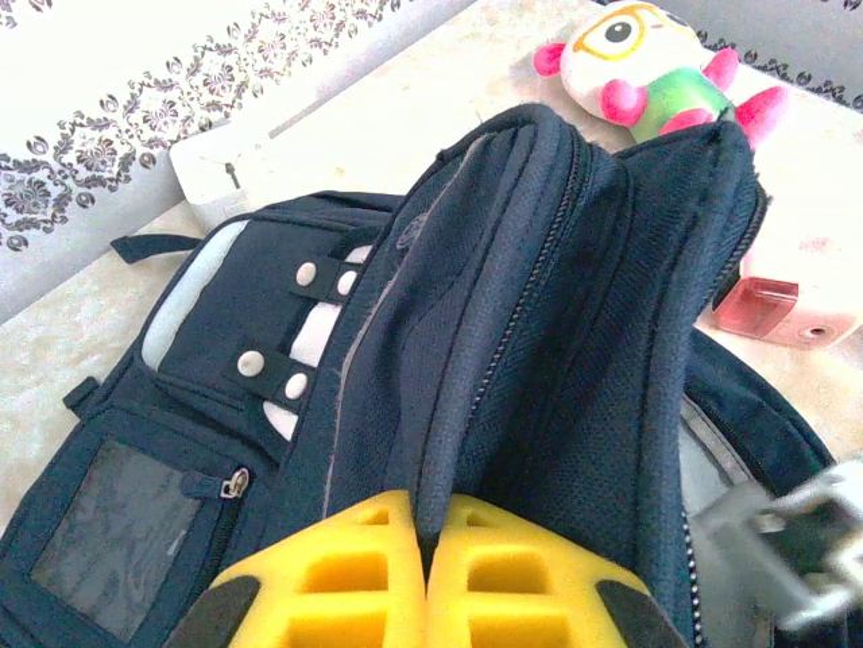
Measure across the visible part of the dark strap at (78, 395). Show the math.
Physical size ≈ 2.5 cm
Edge pixels: (71, 409), (89, 377)
Size in the image = √((89 − 71)² + (409 − 377)²) = 37 px
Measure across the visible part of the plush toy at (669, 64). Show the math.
Physical size ≈ 9.6 cm
Edge pixels: (631, 130), (691, 28)
Size in the image = √((691 − 631)² + (130 − 28)²) = 118 px
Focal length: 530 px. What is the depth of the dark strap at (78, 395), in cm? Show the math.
Distance = focal length × physical size ÷ size in the image = 530 × 2.5 ÷ 37 = 35.8 cm
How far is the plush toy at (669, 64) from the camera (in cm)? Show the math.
Distance = focal length × physical size ÷ size in the image = 530 × 9.6 ÷ 118 = 43.1 cm
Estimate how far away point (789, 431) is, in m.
0.248
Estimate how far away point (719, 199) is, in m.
0.087
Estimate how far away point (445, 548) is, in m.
0.071
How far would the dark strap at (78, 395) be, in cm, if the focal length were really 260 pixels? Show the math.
Distance = focal length × physical size ÷ size in the image = 260 × 2.5 ÷ 37 = 17.6 cm
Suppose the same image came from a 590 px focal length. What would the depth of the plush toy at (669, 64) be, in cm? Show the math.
Distance = focal length × physical size ÷ size in the image = 590 × 9.6 ÷ 118 = 48.0 cm
